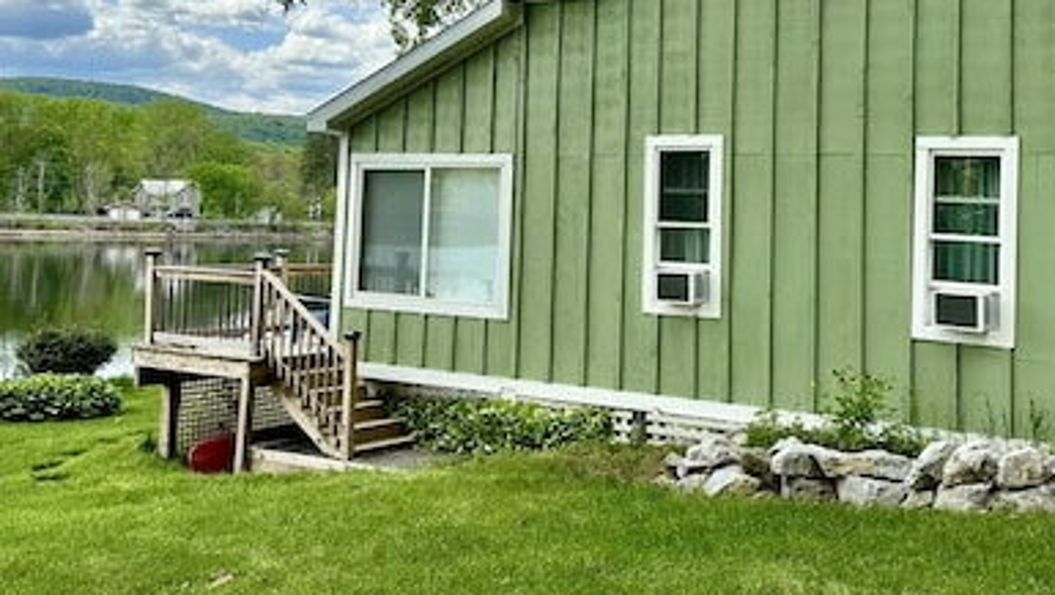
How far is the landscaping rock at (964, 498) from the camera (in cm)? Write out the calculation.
Edges: (933, 500), (991, 497)
Real size ≈ 35.5 cm
Apparent size = √((991 - 933)² + (500 - 497)²) = 58 px
Focal length ≈ 1050 px
Depth = focal length · real size / apparent size = 1050 · 35.5 / 58 = 642.7 cm
